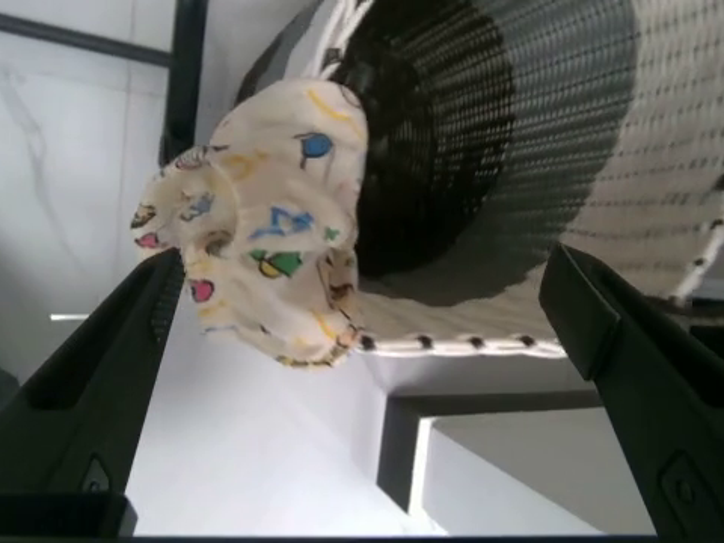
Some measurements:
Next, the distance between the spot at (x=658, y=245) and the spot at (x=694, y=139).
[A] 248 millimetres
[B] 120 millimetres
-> B
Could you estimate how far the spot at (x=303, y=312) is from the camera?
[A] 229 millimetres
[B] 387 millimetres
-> A
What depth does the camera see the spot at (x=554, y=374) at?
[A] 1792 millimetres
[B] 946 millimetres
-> B
